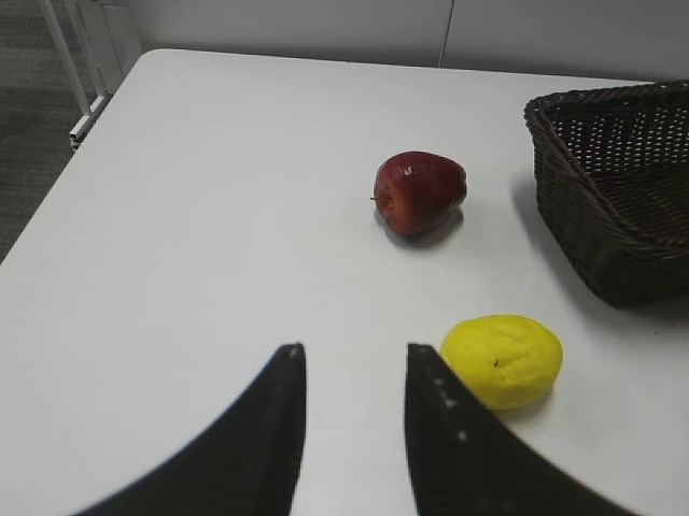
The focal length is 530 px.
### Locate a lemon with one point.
column 503, row 360

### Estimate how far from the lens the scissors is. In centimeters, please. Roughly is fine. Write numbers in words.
Not in this picture.

